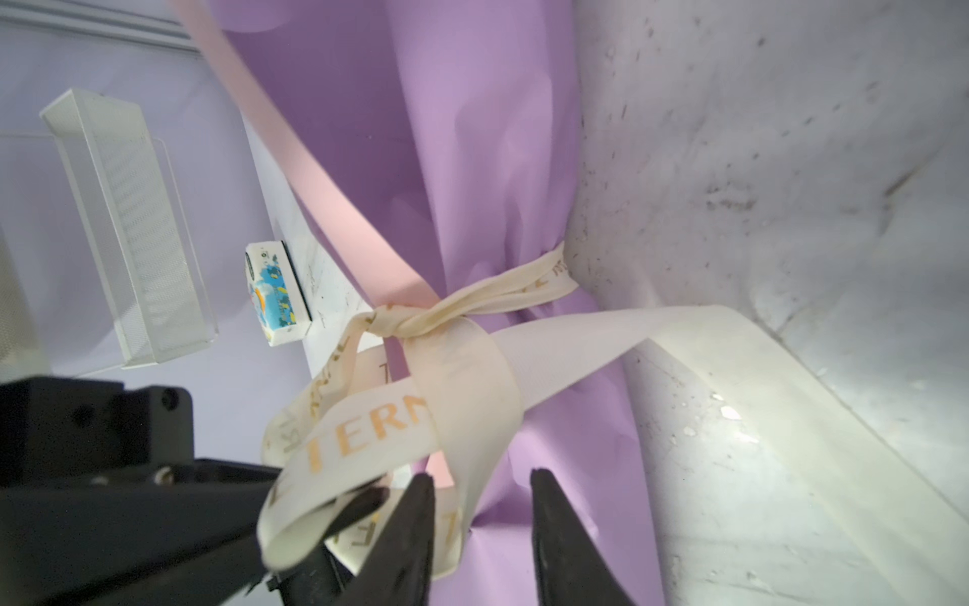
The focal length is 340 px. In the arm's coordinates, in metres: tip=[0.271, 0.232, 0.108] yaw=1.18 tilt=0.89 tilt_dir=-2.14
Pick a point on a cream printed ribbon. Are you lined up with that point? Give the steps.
Cream printed ribbon: pixel (358, 425)
Where the gripper would land if lowered vertically: (541, 438)
Error right in the picture ≈ -0.017 m
Error up in the picture ≈ 0.021 m
Picture right, in the arm's axes = (cos(yaw), sin(yaw)) = (cos(1.18), sin(1.18)) = (0.381, 0.925)
Picture up, in the arm's axes = (-sin(yaw), cos(yaw)) = (-0.925, 0.381)
Move = error right × picture right + error up × picture up = -0.017 × (0.381, 0.925) + 0.021 × (-0.925, 0.381) = (-0.026, -0.008) m
Goal = tip + move = (0.271, 0.232) + (-0.026, -0.008) = (0.245, 0.224) m
Distance to move = √((-0.026)² + (-0.008)²) = 0.027 m
Lined up (within 0.02 m)? 0.027 ≥ 0.02, so no
